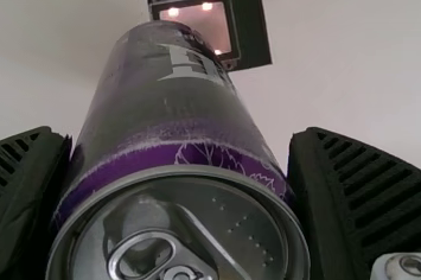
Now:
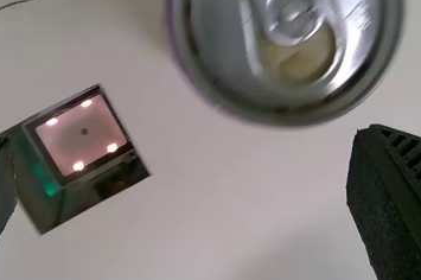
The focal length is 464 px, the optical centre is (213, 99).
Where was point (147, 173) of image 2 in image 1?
[270, 62]
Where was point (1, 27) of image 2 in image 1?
out of view
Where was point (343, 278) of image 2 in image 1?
hidden
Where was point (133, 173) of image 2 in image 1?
[256, 57]
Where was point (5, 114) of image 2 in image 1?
out of view
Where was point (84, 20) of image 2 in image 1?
out of view
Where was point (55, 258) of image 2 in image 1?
hidden
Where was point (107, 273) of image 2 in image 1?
hidden
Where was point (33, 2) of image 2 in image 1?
out of view
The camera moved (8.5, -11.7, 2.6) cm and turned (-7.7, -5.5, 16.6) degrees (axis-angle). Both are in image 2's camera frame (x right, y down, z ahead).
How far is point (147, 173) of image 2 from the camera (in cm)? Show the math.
In image 1: (270, 62)
Lens distortion: small
Without the rotation = (270, 62) rotated by (7.7, 5.5, -16.6) degrees = (294, -24)
Shift in y = -24 - 173 = -197 px
Pixels from centre = -24 - 99 = -123 px
Depth = (focal length * move down - pixels from centre * move ahead) / shift = (464 * (-11.7) - (-123) * 2.6) / (-197) = (-5428.8 - (-319.8)) / (-197) = -5109 / (-197) = 25.9 cm
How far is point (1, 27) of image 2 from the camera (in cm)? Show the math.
In image 1: out of view, so can't triangulate
Depth ~ 23.8 cm
